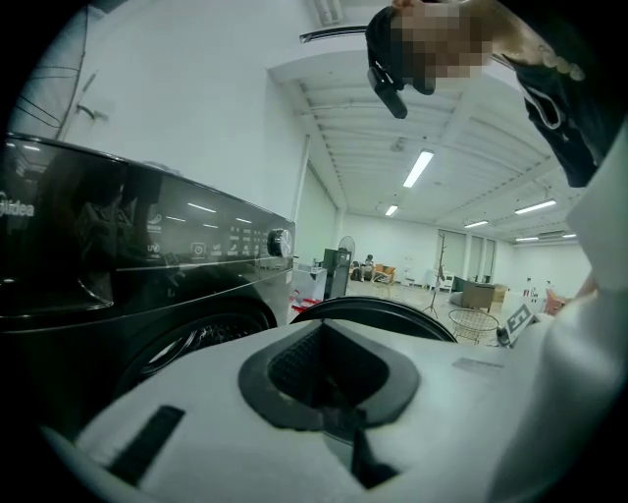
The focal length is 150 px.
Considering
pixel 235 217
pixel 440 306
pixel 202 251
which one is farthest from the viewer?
pixel 440 306

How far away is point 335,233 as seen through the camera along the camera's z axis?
515.1 cm

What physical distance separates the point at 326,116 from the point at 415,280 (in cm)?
555.3

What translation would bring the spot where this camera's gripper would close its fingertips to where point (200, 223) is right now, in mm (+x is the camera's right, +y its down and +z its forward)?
(-140, -83, 30)

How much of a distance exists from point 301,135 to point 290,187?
31.88 inches

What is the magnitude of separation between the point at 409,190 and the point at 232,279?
169.64 inches

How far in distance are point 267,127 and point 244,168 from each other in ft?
1.725

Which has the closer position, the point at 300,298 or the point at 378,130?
the point at 300,298

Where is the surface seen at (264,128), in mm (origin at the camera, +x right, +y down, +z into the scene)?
(-490, -1117, 1092)

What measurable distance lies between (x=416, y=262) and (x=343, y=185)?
3.796m

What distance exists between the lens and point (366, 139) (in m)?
1.986

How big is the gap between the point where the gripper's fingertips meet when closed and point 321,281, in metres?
1.592

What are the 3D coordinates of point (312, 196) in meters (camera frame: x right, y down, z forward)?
(-0.110, -1.103, 2.983)

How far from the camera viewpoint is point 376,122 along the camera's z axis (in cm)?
159.1

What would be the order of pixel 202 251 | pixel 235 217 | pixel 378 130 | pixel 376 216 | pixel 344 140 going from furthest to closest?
pixel 376 216 > pixel 344 140 > pixel 378 130 > pixel 235 217 > pixel 202 251

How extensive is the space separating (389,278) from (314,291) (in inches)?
170.69

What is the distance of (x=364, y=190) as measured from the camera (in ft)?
13.113

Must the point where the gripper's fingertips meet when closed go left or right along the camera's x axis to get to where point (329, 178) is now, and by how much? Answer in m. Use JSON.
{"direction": "right", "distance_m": 0.266}

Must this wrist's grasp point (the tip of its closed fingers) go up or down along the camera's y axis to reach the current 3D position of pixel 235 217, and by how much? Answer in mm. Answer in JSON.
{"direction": "up", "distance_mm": 99}

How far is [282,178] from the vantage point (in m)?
1.563

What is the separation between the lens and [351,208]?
210.76 inches

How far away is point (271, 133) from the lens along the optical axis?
47.11 inches

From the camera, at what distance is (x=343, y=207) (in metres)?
5.317

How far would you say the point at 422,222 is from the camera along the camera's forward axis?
490.7 cm

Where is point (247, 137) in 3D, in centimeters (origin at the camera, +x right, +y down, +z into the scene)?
(-56.2, -90.7, 95.6)

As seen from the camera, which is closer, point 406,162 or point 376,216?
point 406,162
